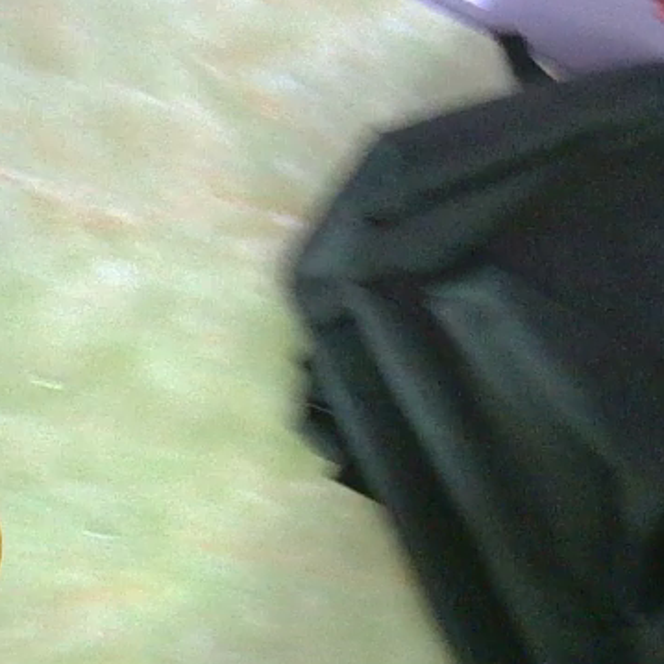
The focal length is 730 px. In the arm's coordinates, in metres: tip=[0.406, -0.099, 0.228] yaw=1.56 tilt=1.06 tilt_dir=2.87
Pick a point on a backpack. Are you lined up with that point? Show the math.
Backpack: at (629, 359)
Spot straight below the gripper: (115, 571)
Offset right in the picture ≈ 0.173 m
Offset up in the picture ≈ 0.080 m
Picture right, in the arm's axes = (cos(yaw), sin(yaw)) = (cos(1.56), sin(1.56)) = (0.011, 1.000)
Picture up, in the arm's axes = (-sin(yaw), cos(yaw)) = (-1.000, 0.011)
Move = offset right × picture right + offset up × picture up = 0.173 × (0.011, 1.000) + 0.080 × (-1.000, 0.011) = (-0.078, 0.174) m
Target = tip + move = (0.406, -0.099) + (-0.078, 0.174) = (0.328, 0.075) m
Length of the move = √((-0.078)² + 0.174²) = 0.191 m
Lined up (within 0.02 m)? 0.191 ≥ 0.02, so no
